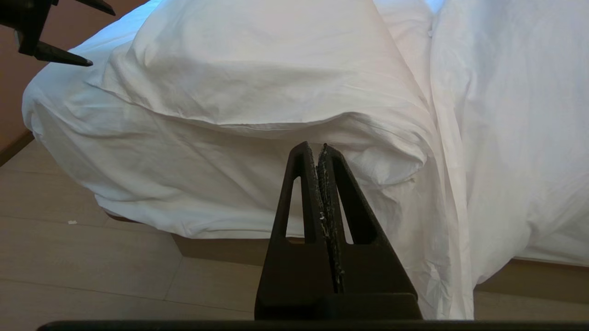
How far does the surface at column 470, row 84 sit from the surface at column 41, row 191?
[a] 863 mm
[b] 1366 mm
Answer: b
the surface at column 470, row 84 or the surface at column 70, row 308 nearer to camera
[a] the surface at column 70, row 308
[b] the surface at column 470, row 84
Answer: b
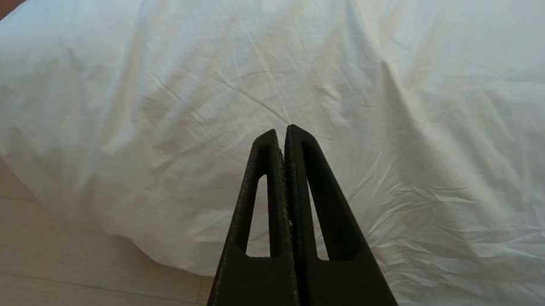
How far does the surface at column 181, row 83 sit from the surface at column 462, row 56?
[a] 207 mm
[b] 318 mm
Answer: b
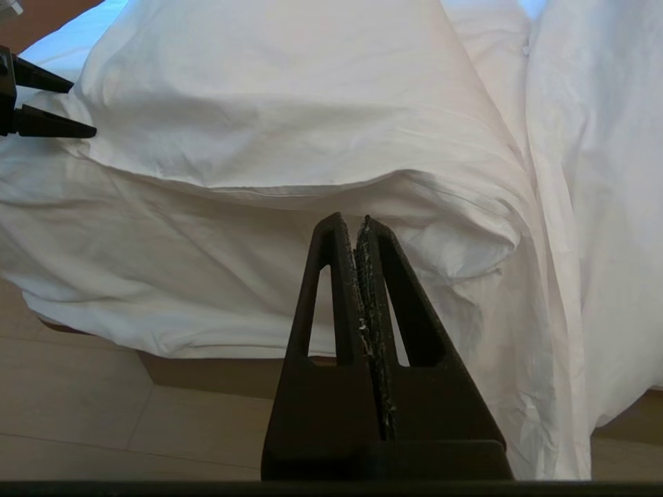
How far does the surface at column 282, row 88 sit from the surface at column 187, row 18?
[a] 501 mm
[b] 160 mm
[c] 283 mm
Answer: b
